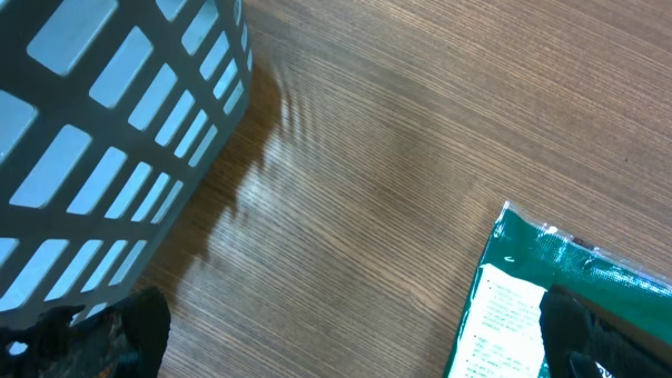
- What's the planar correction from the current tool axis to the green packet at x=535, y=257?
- 123 millimeters to the right, 85 millimeters down
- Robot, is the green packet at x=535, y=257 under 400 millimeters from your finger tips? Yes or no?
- yes
